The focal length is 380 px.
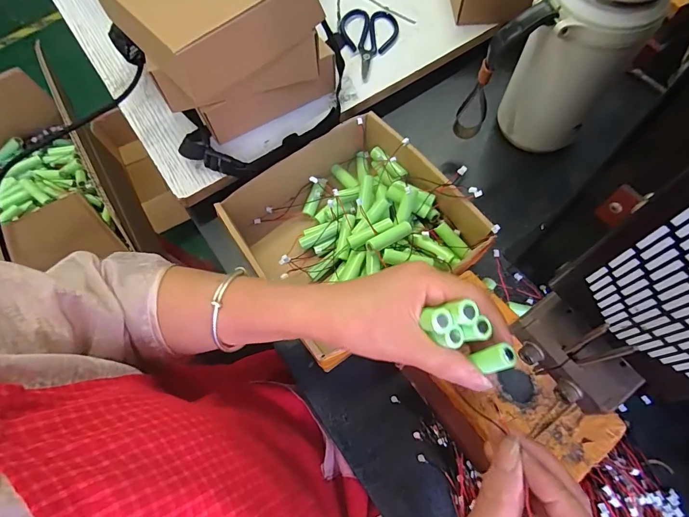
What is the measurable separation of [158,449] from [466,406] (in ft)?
0.655

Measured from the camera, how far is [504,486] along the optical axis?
0.199 meters

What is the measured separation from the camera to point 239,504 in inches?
8.21

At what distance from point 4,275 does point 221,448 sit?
0.171 meters

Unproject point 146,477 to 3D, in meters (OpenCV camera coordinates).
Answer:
(-0.094, 0.103, 0.181)

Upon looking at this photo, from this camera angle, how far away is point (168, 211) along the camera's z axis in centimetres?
121.6

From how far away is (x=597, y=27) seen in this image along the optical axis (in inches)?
12.75

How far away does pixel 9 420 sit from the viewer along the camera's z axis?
0.570 feet

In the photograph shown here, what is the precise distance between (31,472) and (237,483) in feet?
0.328

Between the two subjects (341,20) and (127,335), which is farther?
(341,20)

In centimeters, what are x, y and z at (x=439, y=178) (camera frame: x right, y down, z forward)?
(9.8, -8.3, 39.6)

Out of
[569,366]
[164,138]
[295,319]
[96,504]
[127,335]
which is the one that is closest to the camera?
[96,504]

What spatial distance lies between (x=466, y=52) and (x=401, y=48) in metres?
0.091

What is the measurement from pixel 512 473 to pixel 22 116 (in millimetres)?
784

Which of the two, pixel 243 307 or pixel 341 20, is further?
pixel 341 20

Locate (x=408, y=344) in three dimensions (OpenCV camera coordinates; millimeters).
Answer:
(38, 51, 230)

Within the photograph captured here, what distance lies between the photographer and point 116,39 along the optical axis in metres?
0.441

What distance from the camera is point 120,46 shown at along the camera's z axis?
1.458ft

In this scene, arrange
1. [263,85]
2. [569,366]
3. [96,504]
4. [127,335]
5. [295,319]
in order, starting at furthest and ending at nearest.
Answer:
[263,85] → [127,335] → [295,319] → [569,366] → [96,504]

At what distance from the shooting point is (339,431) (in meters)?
0.356

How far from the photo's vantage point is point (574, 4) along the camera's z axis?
33.7cm

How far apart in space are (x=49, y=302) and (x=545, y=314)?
295mm

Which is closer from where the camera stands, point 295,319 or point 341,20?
point 295,319
